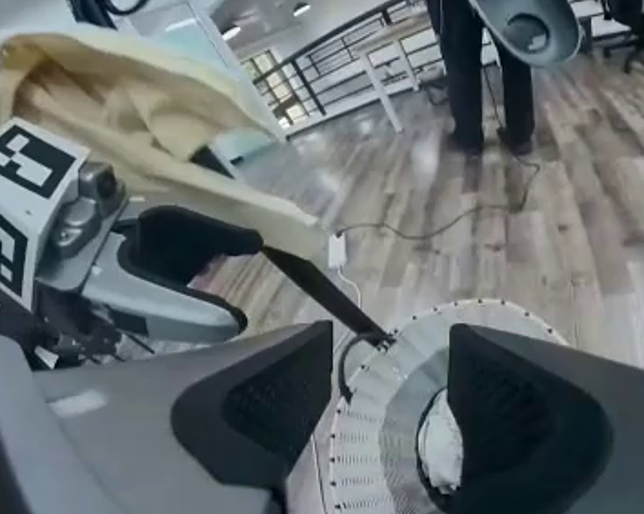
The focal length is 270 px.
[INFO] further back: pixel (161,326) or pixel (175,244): Pixel (175,244)
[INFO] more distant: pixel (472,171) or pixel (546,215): Pixel (472,171)
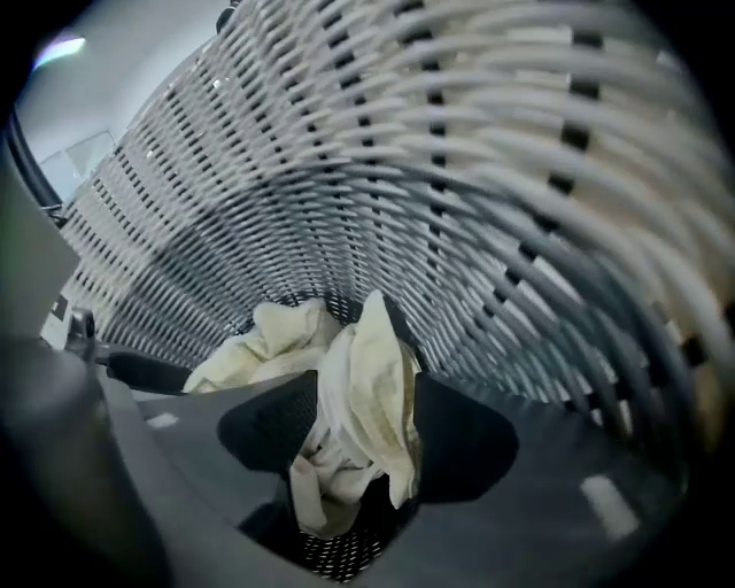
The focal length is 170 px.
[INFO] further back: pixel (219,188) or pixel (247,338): Pixel (247,338)
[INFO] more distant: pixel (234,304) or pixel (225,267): Pixel (234,304)
